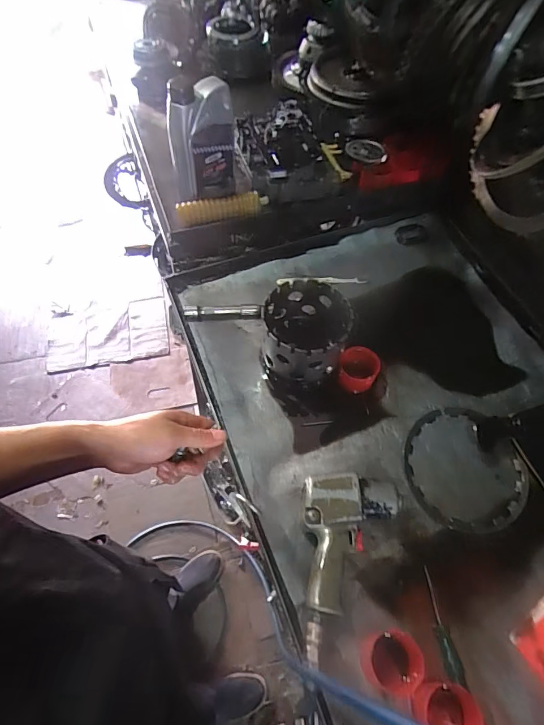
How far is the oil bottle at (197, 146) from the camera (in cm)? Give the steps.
Edge pixels: (202, 78), (208, 199)
Physical size across the line of sight ≈ 25.5 cm
Apparent size = √((208 - 202)² + (199 - 78)²) = 121 px
Focal length ≈ 420 px
Depth = focal length · physical size / apparent size = 420 · 25.5 / 121 = 88.5 cm
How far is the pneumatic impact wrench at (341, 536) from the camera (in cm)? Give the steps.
Edge pixels: (317, 475), (317, 667)
Physical size across the line of sight ≈ 25.9 cm
Apparent size = 667 - 475 = 192 px
Depth = focal length · physical size / apparent size = 420 · 25.9 / 192 = 56.7 cm
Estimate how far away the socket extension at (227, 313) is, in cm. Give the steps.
Edge pixels: (183, 314), (261, 312)
Physical size across the line of sight ≈ 15.2 cm
Apparent size = √((261 - 183)² + (314 - 312)²) = 78 px
Depth = focal length · physical size / apparent size = 420 · 15.2 / 78 = 81.8 cm
